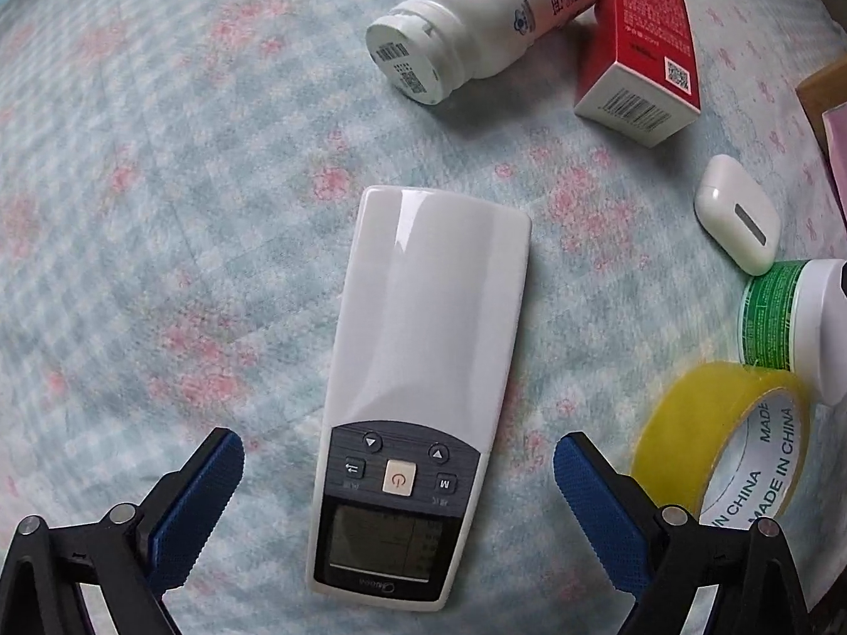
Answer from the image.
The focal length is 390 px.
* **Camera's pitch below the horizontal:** 86°
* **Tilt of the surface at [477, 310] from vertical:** 87°
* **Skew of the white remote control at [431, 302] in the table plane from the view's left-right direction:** 80°
